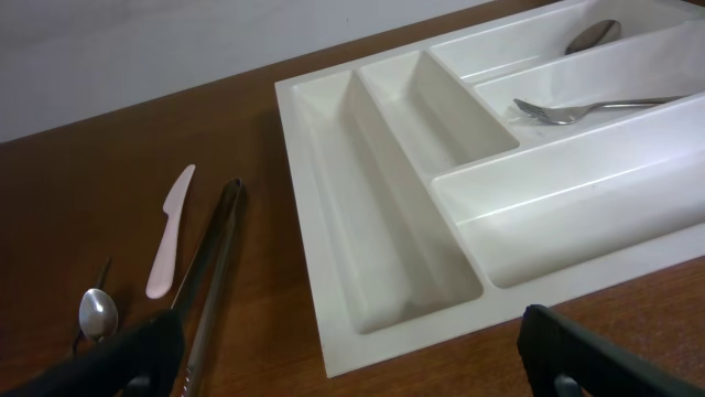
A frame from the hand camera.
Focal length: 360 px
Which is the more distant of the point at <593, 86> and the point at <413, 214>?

the point at <593, 86>

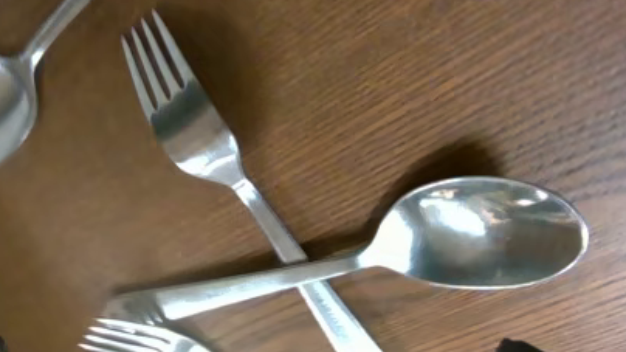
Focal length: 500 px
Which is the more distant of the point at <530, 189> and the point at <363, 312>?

the point at <363, 312>

